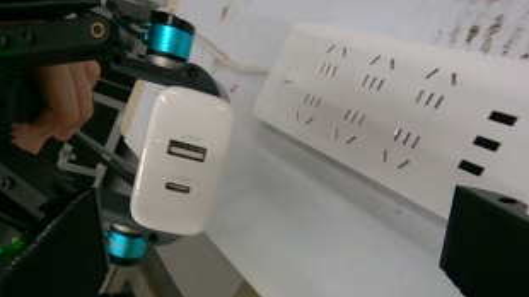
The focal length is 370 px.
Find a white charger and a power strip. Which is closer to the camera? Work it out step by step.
White charger: at (190, 130), depth ≈ 11.7 cm
Power strip: at (439, 118), depth ≈ 20.8 cm
Depths: 11.7 < 20.8
Closer: white charger
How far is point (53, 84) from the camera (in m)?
0.182
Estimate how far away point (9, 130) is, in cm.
15.8
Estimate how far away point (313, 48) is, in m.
0.288
